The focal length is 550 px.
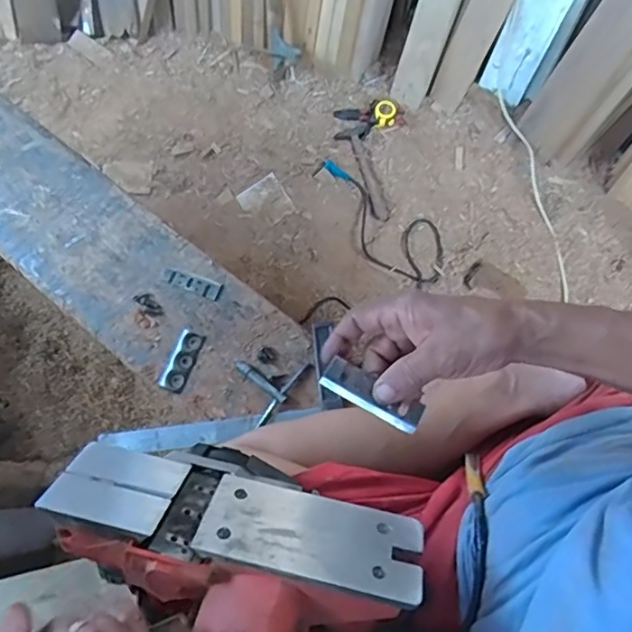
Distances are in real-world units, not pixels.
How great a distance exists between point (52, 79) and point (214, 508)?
5.162 feet

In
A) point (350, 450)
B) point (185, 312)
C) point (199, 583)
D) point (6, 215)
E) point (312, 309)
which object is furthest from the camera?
point (312, 309)

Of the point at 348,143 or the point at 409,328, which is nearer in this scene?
the point at 409,328

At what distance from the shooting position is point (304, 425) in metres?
0.568

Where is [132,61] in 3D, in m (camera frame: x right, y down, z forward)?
(-0.530, -0.734, 1.589)

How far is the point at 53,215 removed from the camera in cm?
78.5

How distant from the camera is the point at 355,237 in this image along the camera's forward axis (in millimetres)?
1402

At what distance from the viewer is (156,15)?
161.9cm

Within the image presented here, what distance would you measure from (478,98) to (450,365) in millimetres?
1311

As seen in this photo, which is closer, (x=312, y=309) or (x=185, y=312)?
(x=185, y=312)

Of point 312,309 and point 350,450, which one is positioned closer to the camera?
point 350,450

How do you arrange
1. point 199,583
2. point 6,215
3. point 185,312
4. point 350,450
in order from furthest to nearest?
point 6,215, point 185,312, point 350,450, point 199,583

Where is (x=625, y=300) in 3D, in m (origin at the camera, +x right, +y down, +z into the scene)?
(0.728, -0.037, 1.295)

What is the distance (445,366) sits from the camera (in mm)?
400

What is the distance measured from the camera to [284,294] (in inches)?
55.47

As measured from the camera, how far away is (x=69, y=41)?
1.590 meters

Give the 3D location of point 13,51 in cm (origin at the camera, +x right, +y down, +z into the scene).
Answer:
(-87.0, -76.3, 158.5)

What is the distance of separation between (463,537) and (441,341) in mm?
194

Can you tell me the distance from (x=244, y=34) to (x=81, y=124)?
0.524m

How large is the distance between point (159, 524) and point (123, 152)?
4.369ft

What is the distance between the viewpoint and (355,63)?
1.494 m

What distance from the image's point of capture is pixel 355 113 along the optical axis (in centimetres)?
149.2

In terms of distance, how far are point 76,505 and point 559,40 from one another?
4.718 ft
